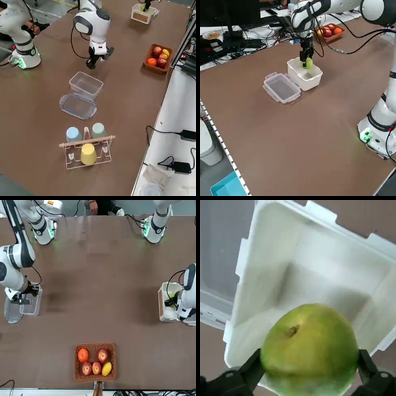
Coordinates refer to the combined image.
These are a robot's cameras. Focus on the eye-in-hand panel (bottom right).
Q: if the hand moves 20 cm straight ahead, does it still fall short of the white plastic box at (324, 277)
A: Nope.
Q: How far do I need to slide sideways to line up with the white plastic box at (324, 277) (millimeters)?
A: 11 to the right
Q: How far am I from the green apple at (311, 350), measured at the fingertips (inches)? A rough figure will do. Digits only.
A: 2
